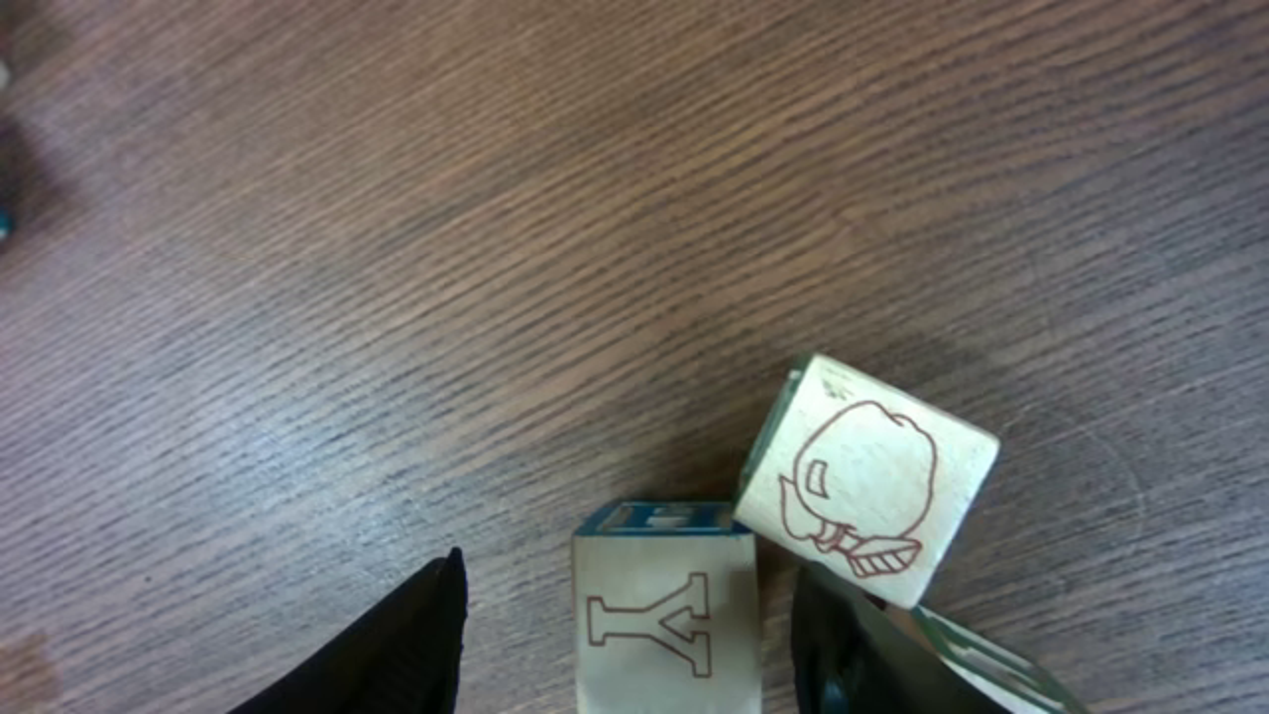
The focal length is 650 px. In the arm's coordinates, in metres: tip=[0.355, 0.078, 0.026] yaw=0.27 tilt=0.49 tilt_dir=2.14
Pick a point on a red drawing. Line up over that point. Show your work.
Red drawing: pixel (641, 623)
Where the gripper would land: (634, 576)
Offset right in the picture: about 0.001 m
Offset up in the picture: about -0.008 m
Picture right, in the arm's axes = (cos(yaw), sin(yaw)) = (cos(0.27), sin(0.27)) = (0.964, 0.267)
Picture up, in the arm's axes = (-sin(yaw), cos(yaw)) = (-0.267, 0.964)
Move = offset right * picture right + offset up * picture up = 0.001 * (0.964, 0.267) + (-0.008) * (-0.267, 0.964) = (0.003, -0.007) m
Goal = tip + move = (0.355, 0.078) + (0.003, -0.007) = (0.358, 0.071) m
Length of the move = sqrt(0.003^2 + (-0.007)^2) = 0.008 m
Lined up before moving (within 0.02 m)? 0.008 < 0.02, so yes
